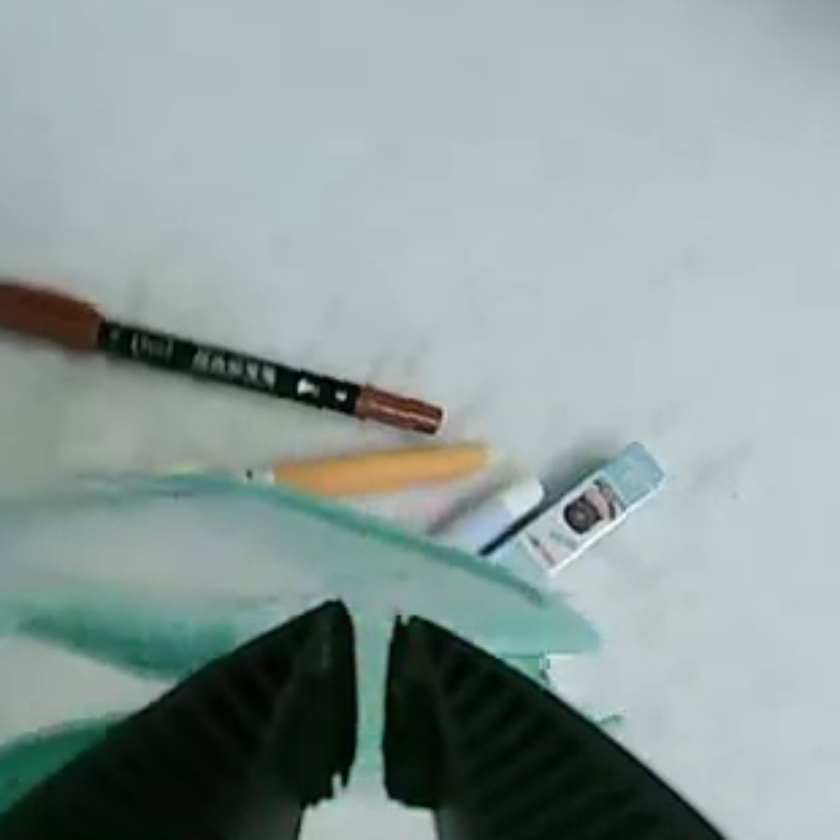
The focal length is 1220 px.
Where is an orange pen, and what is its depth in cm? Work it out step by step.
Position in the image: (380, 470)
Opposite edges: (272, 483), (488, 461)
Size in the image = √((488 − 272)² + (483 − 461)²) = 217 px
Real size ≈ 6.4 cm
Distance = focal length × real size / size in the image = 1220 × 6.4 / 217 = 36.0 cm
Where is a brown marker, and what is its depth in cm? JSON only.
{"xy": [196, 361], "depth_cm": 34.7}
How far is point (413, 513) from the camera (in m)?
0.35
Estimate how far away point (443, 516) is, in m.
0.35
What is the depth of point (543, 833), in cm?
9.9
